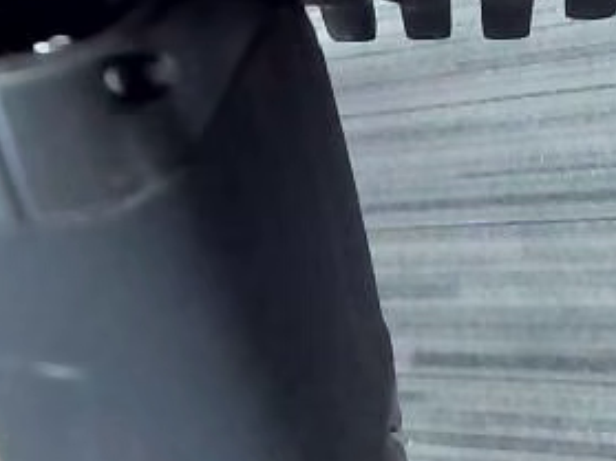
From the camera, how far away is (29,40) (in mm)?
56

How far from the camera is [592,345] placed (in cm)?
55.4

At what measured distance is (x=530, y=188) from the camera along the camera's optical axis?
1.884 feet

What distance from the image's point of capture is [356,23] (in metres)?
0.112

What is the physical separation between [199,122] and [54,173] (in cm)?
1.0

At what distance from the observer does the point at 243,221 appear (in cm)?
5.8

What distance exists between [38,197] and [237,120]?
15 mm

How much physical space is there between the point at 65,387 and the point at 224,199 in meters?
0.019

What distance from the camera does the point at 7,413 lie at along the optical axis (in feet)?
0.211

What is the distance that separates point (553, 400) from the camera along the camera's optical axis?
574 millimetres

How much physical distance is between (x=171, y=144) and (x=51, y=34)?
0.014 meters

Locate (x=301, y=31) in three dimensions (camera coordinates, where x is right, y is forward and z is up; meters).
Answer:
(-0.001, 0.068, 0.021)

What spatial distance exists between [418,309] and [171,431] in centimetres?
58.7

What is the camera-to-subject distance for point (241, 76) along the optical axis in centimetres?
5.6

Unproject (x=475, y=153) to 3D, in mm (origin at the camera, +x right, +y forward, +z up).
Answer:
(154, 600, 70)

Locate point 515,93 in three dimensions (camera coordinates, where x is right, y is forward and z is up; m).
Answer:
(0.187, 0.577, 0.123)

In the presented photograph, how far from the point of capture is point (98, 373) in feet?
0.192
